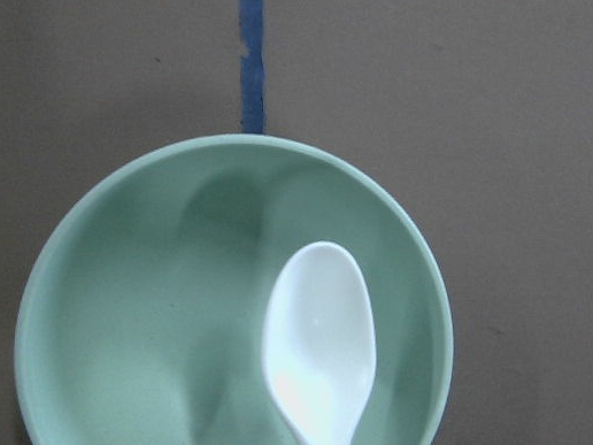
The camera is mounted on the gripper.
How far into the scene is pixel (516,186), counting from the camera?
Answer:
23.6 cm from the camera.
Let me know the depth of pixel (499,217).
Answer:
I'd estimate 23.5 cm.
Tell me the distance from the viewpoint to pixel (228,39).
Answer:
Roughly 21.8 cm from the viewpoint.
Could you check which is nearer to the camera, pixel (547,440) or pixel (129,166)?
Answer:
Pixel (129,166), I think.
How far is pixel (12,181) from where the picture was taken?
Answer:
20.8 cm, roughly.
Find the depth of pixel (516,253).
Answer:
Around 23.7 cm.
